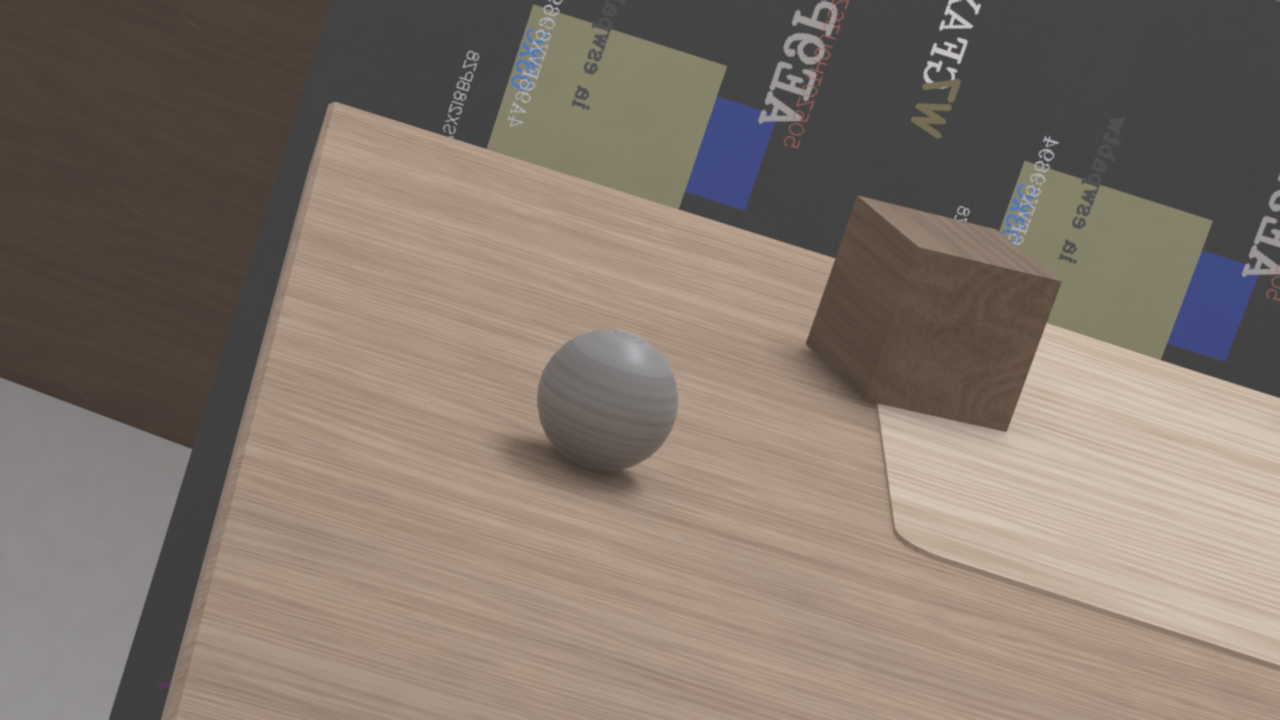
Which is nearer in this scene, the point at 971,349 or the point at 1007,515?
the point at 1007,515

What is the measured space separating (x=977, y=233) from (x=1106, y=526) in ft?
0.444

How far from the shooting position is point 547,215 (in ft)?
4.457

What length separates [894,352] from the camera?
48.90 inches

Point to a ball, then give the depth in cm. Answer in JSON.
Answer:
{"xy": [607, 400], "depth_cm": 105.5}

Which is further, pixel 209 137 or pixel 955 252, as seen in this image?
pixel 209 137

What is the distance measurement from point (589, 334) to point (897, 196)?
75.5 centimetres

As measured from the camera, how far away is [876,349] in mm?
1244

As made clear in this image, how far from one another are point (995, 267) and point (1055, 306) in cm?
58.7

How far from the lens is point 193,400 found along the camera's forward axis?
3944 millimetres

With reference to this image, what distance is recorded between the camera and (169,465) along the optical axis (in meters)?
3.882

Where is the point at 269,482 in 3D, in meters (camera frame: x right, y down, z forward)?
(-0.094, 0.031, 0.974)

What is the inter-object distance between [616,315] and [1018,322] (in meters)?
0.132

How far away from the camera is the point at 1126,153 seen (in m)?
1.805

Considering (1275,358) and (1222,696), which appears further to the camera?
(1275,358)

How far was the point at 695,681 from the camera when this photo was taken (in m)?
0.934

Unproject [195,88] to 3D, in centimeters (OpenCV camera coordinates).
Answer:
(-45.1, -27.5, 387.7)

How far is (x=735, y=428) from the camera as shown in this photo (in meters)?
1.168
